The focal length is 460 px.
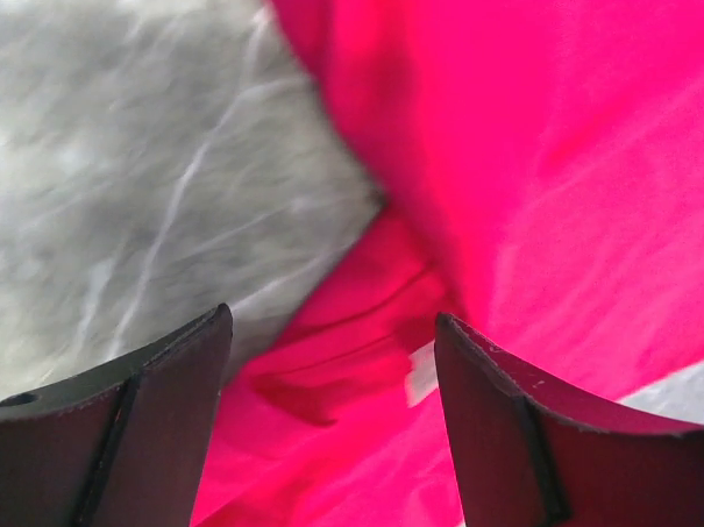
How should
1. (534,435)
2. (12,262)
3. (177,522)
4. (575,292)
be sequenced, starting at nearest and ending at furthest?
(534,435)
(177,522)
(12,262)
(575,292)

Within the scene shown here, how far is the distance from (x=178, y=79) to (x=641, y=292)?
1.254 feet

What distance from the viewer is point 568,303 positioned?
1.061ft

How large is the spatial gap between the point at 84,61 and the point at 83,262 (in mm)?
60

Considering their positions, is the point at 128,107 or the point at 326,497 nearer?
the point at 128,107

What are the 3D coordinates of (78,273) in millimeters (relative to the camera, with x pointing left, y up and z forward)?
(88, -3, 145)

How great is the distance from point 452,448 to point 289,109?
121 mm

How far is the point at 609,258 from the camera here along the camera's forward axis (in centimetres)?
33.2

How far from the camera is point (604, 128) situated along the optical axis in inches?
10.48

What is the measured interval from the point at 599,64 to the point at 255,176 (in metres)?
0.201

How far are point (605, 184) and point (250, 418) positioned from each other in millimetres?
260

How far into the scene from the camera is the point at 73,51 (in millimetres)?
123

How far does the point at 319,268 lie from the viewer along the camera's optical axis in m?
0.193

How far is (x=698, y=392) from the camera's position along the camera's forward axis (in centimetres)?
55.6

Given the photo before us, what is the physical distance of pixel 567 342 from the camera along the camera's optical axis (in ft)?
1.109

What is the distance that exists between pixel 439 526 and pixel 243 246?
28.2cm

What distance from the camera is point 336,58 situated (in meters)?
0.153

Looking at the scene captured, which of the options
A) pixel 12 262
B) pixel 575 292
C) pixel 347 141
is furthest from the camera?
pixel 575 292

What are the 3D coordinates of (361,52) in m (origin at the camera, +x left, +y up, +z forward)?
(-0.003, 0.072, 0.156)

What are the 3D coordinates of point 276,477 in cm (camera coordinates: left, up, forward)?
(3.7, -10.6, 22.3)

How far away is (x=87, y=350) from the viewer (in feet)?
0.513

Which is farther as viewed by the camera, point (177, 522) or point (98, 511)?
point (177, 522)

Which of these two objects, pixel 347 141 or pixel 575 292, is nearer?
pixel 347 141
